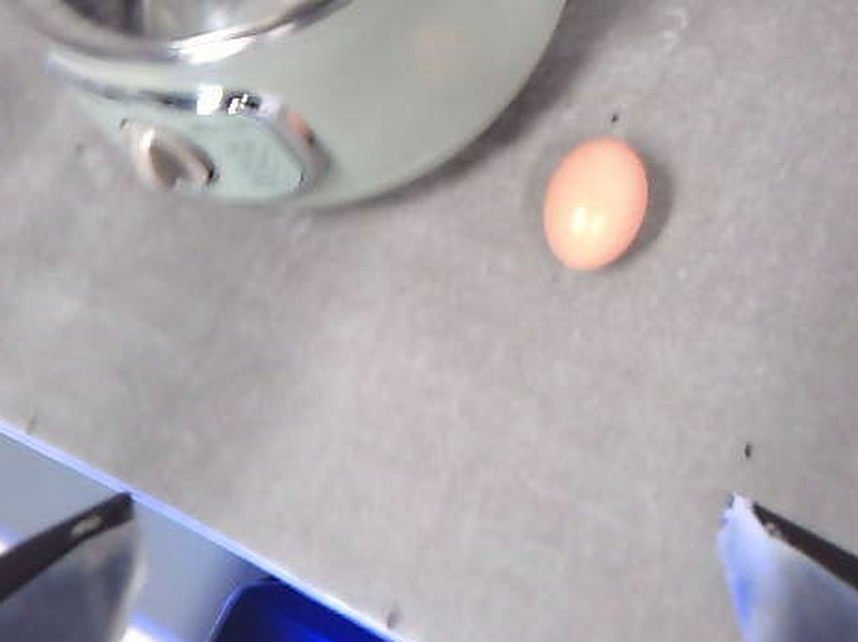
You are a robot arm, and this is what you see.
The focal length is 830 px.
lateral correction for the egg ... Right 7 cm.
